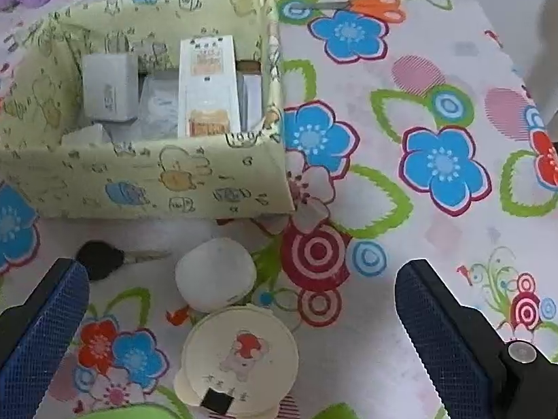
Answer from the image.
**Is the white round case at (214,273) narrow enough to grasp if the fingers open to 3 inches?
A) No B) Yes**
B

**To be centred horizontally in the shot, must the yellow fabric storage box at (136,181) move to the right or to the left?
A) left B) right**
B

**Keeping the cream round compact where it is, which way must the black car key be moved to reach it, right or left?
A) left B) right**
B

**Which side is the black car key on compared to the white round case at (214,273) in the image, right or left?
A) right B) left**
B

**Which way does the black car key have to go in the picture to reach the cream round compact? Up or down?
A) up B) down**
B

